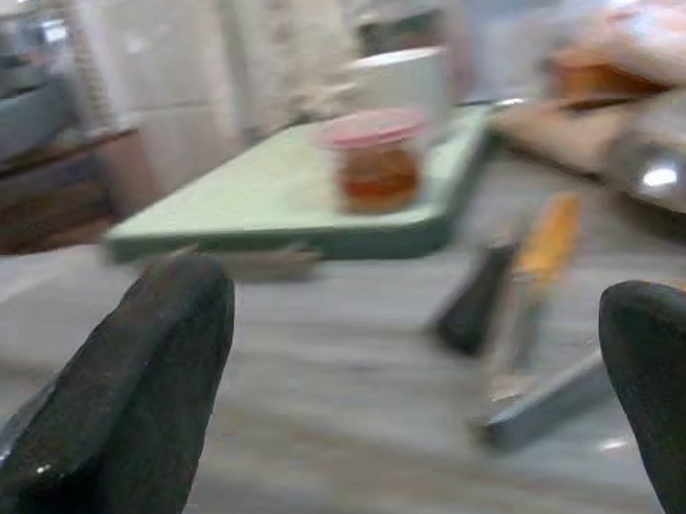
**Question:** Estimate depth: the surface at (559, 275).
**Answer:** 29.7 centimeters

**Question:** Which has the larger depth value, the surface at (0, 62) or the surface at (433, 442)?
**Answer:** the surface at (0, 62)

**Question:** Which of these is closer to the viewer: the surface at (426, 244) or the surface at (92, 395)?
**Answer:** the surface at (92, 395)

